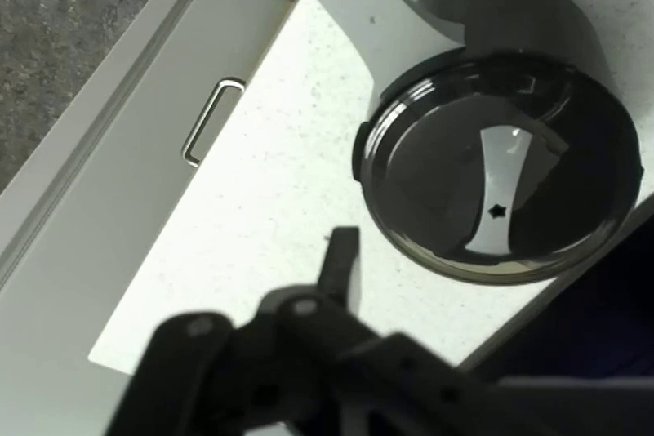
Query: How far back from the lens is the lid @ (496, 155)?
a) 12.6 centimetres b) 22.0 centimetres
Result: b) 22.0 centimetres
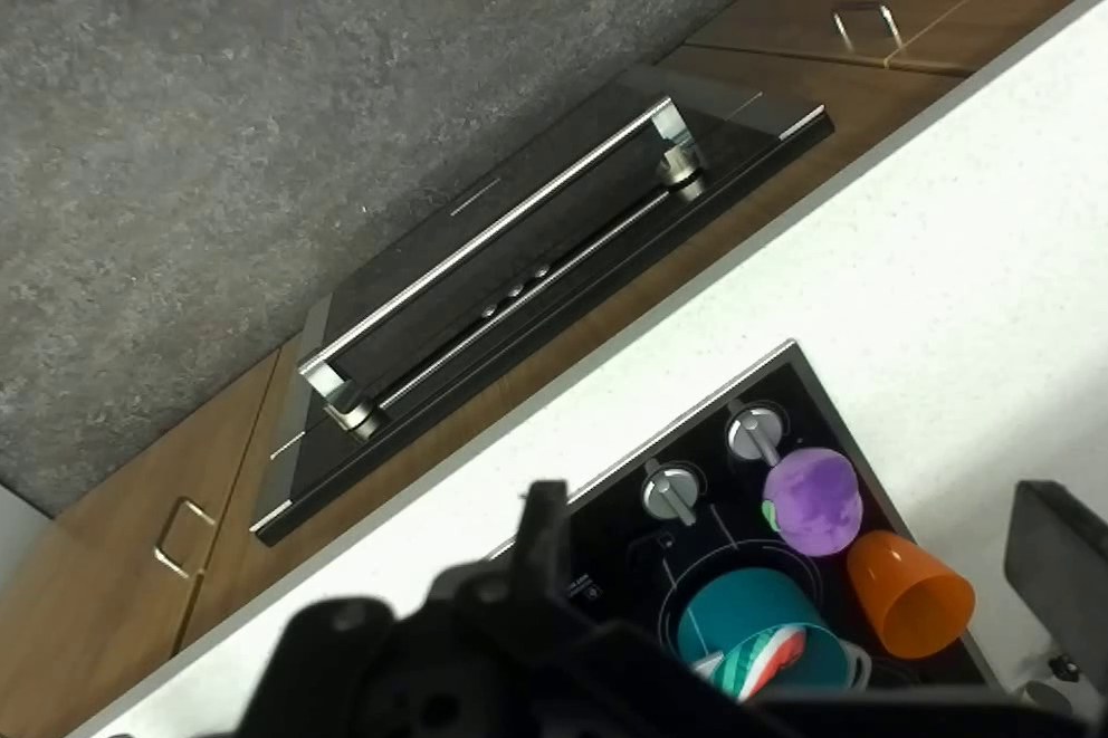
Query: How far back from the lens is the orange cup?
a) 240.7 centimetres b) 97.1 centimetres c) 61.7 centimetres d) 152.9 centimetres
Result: c) 61.7 centimetres
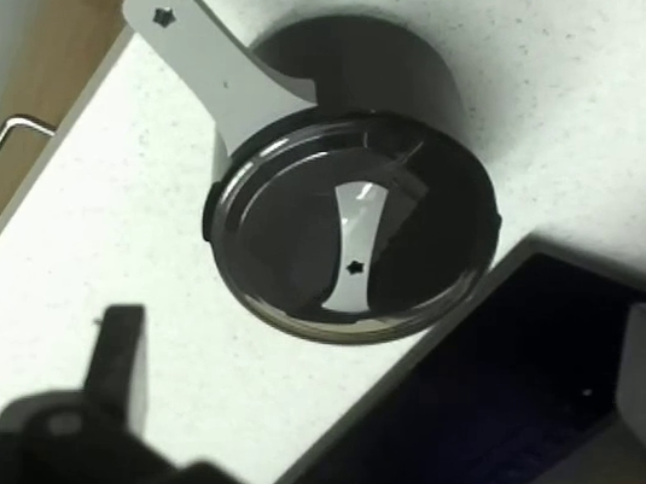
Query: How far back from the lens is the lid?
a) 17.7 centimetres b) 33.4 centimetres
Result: b) 33.4 centimetres
